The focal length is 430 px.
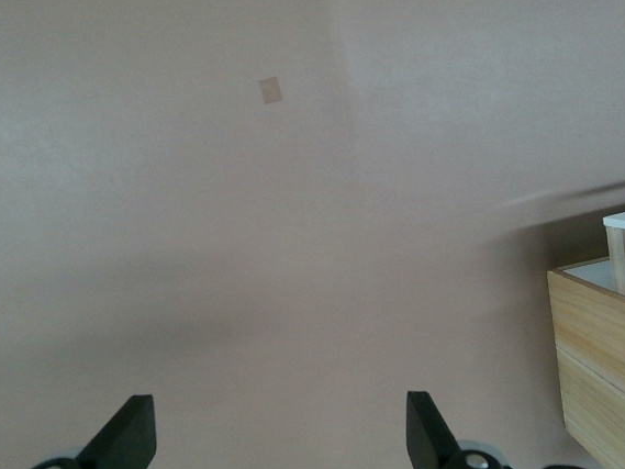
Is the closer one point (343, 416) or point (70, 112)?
point (70, 112)

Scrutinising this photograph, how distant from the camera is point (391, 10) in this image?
53.1cm

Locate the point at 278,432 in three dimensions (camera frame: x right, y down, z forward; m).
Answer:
(-0.050, 0.291, 0.619)

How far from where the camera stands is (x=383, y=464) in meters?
0.635

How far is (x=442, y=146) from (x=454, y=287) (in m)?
0.194

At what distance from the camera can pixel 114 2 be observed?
1.692ft

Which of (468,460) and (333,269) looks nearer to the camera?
(468,460)

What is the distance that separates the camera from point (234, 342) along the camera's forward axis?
59.3 centimetres

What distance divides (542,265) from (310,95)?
1.297ft

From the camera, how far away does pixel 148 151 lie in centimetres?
54.6

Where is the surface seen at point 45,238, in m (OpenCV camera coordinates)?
(-0.354, 0.006, 0.559)

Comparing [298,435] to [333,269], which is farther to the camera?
[298,435]

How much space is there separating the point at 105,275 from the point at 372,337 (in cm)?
37.7

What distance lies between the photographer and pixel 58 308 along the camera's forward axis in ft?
1.884

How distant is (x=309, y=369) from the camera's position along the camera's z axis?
1.983 feet

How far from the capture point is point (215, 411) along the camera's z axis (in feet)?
1.998

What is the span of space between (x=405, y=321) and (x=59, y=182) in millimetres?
500
